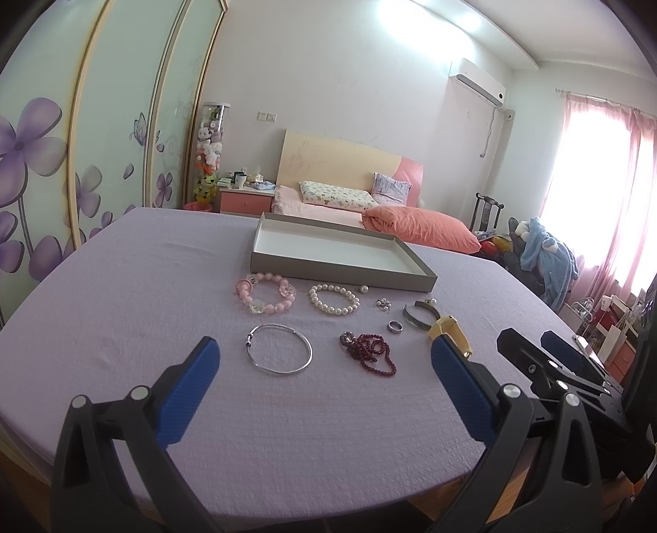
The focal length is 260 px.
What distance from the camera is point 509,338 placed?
0.129 m

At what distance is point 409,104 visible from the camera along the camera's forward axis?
85.56 inches

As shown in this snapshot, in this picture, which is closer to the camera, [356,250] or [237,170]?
[356,250]

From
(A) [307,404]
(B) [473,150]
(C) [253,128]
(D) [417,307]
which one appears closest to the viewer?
(A) [307,404]

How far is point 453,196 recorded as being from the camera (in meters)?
2.797

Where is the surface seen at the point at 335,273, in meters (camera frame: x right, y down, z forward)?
(0.012, 0.012, 0.396)

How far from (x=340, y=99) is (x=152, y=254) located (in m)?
2.345

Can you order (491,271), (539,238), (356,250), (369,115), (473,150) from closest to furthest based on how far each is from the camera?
(356,250) → (491,271) → (539,238) → (369,115) → (473,150)

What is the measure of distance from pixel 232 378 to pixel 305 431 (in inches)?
3.23

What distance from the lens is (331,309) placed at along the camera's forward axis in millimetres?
332

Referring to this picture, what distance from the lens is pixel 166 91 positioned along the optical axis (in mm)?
1100

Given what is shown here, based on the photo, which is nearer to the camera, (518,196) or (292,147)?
(292,147)

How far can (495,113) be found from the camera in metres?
2.342

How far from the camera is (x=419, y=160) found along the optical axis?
2.496 m

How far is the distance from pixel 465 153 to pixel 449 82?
0.897 m

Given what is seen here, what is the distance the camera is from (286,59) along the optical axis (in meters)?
1.741

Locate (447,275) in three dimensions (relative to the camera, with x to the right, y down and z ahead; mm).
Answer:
(281, 21, 556)

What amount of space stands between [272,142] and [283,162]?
232 millimetres

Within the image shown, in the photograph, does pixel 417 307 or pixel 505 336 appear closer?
pixel 505 336

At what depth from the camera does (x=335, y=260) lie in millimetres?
480

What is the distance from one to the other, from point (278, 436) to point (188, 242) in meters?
0.370

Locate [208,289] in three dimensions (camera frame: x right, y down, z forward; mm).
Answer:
(-160, 31, 312)
